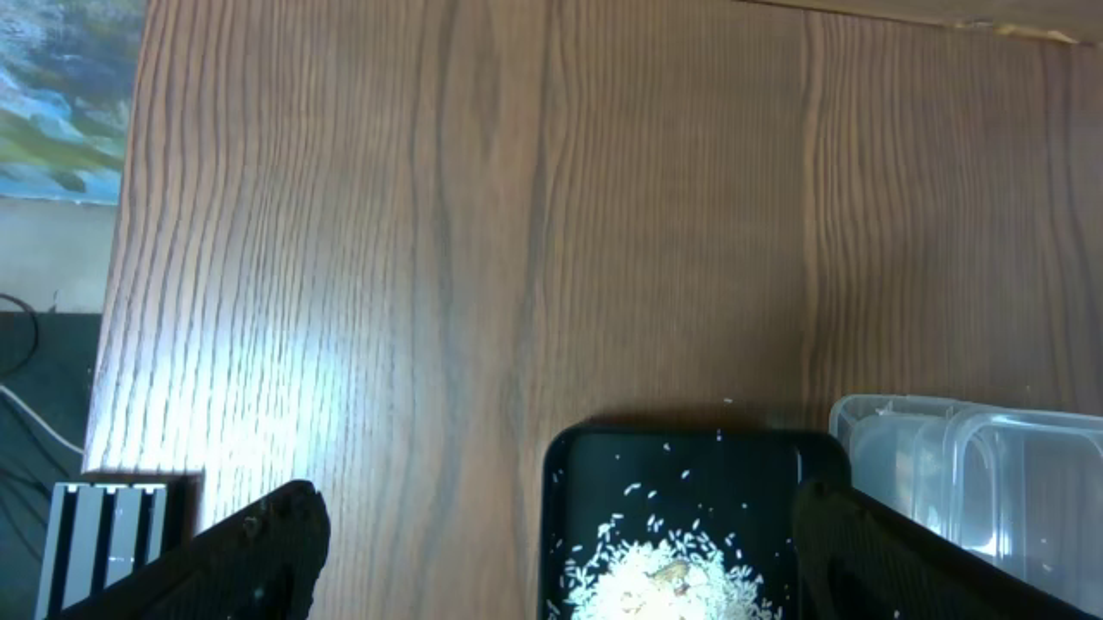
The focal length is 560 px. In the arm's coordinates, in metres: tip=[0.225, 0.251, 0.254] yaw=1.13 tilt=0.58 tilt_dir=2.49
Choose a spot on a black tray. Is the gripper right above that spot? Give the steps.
Black tray: at (748, 467)
Where the gripper would land: (494, 409)
Offset right in the image ≈ 0.168 m
Offset up in the image ≈ -0.037 m
Image right, in the arm's axes = (cos(yaw), sin(yaw)) = (cos(1.13), sin(1.13)) = (0.427, 0.904)
Image up, in the arm's axes = (-sin(yaw), cos(yaw)) = (-0.904, 0.427)
Move = offset right × image right + offset up × image up = 0.168 × (0.427, 0.904) + (-0.037) × (-0.904, 0.427) = (0.105, 0.136) m
Target = tip + move = (0.225, 0.251) + (0.105, 0.136) = (0.330, 0.387) m
Length of the move = √(0.105² + 0.136²) = 0.172 m
Lined up (within 0.02 m)? 0.172 ≥ 0.02, so no
